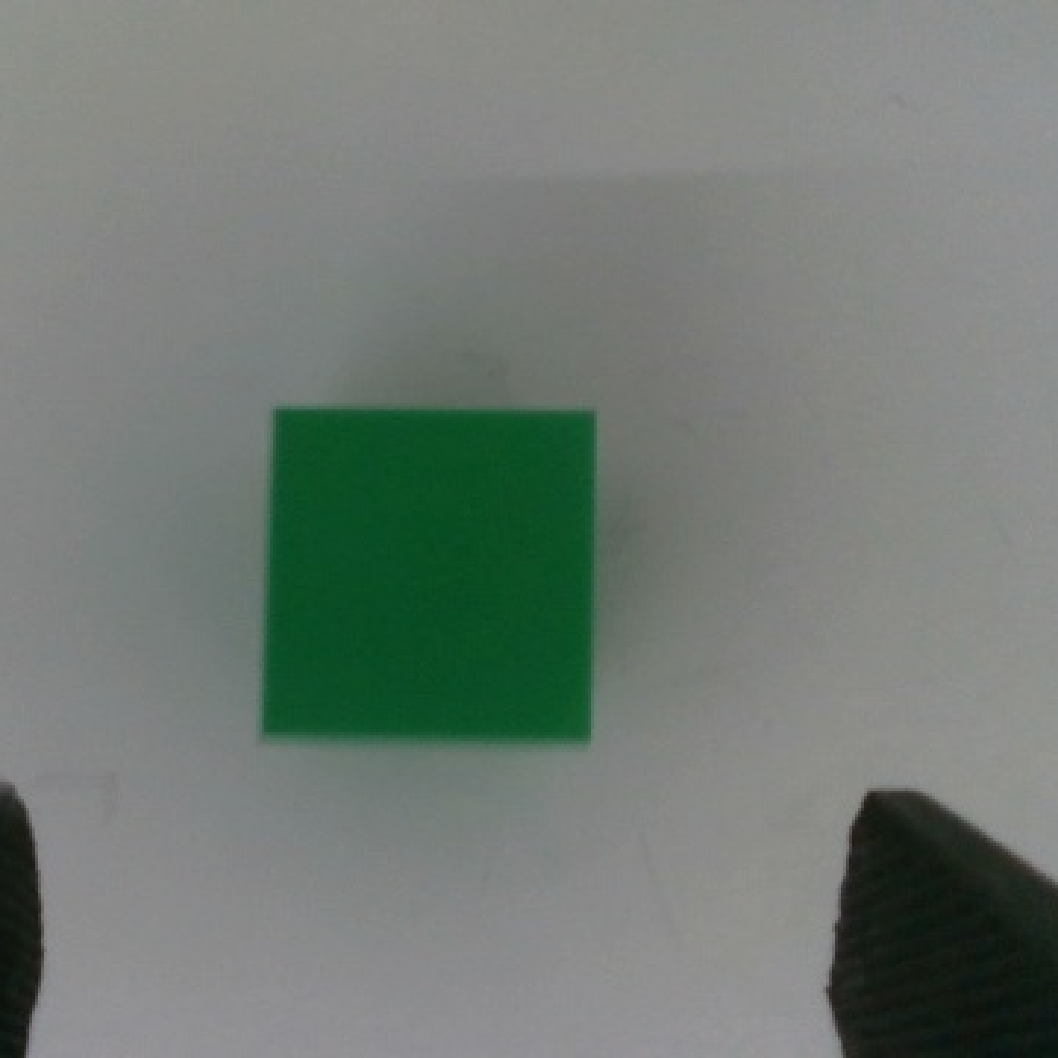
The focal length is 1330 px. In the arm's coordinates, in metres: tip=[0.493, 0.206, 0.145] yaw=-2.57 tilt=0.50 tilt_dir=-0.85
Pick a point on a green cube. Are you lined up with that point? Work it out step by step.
Green cube: pixel (433, 501)
Going straight down, the gripper lands at: (455, 794)
Offset right in the picture ≈ -0.003 m
Offset up in the picture ≈ 0.047 m
Picture right, in the arm's axes = (cos(yaw), sin(yaw)) = (cos(-2.57), sin(-2.57)) = (-0.841, -0.541)
Picture up, in the arm's axes = (-sin(yaw), cos(yaw)) = (0.541, -0.841)
Move = offset right × picture right + offset up × picture up = -0.003 × (-0.841, -0.541) + 0.047 × (0.541, -0.841) = (0.028, -0.038) m
Target = tip + move = (0.493, 0.206) + (0.028, -0.038) = (0.521, 0.168) m
Length of the move = √(0.028² + (-0.038)²) = 0.047 m
Lined up (within 0.02 m)? 0.047 ≥ 0.02, so no
